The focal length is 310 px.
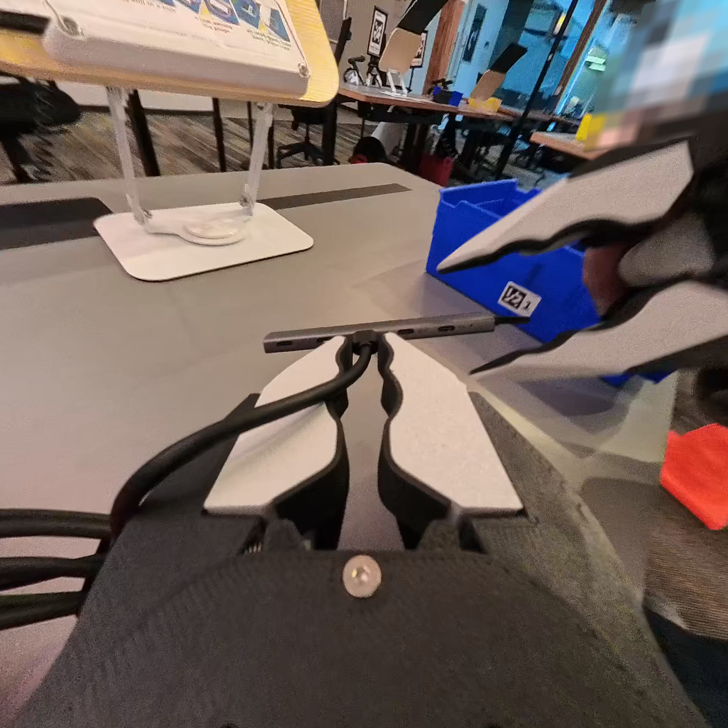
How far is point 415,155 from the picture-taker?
314.0 cm

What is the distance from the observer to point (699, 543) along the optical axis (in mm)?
978

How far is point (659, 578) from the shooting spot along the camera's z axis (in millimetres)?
884

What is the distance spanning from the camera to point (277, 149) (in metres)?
3.128

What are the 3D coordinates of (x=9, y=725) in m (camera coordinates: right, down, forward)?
(-0.133, 0.135, 0.114)

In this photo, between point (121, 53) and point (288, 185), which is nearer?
point (121, 53)

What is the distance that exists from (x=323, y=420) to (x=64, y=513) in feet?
0.261

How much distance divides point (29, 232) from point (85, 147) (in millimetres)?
3246

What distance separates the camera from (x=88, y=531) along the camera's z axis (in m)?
0.091

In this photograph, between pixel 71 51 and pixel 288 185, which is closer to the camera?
pixel 71 51

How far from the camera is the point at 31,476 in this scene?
0.567 feet

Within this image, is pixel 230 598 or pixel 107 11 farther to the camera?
pixel 107 11

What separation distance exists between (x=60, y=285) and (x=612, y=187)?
41.9 cm

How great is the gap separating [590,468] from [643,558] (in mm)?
62

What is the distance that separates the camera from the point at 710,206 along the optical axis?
0.122 meters

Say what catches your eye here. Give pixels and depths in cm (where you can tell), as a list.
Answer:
- grey table (119, 354): 24.2 cm
- black USB-C cable plug (365, 338)
- slim grey hub (418, 327): 15.8 cm
- blue bin (472, 228)

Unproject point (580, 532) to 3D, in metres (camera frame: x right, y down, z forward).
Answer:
(0.041, 0.032, 0.058)

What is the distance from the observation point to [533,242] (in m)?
0.140
